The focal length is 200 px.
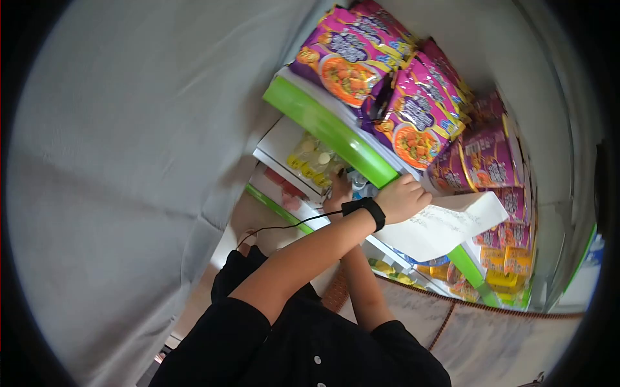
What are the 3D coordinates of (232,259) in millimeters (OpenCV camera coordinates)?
(-310, 285, 723)

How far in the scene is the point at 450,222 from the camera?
14.16 inches

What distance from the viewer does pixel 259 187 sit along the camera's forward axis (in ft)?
3.917

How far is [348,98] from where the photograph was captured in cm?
29.4

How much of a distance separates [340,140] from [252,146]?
1.408 ft

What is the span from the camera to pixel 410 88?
260 millimetres

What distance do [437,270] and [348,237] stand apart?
71.3 centimetres

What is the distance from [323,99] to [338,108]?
0.101 feet

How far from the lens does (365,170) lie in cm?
35.7

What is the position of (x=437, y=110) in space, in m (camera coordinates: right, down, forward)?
(0.227, -0.139, 0.276)

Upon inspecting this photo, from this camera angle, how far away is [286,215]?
48.76 inches

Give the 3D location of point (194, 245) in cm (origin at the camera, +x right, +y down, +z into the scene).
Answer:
(-36.3, 17.8, 53.4)

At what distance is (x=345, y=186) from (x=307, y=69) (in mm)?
339

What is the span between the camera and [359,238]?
333 mm

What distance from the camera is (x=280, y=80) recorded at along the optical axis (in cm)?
30.1

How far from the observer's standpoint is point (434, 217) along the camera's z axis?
1.198ft

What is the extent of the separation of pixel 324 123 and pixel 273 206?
96.2 centimetres
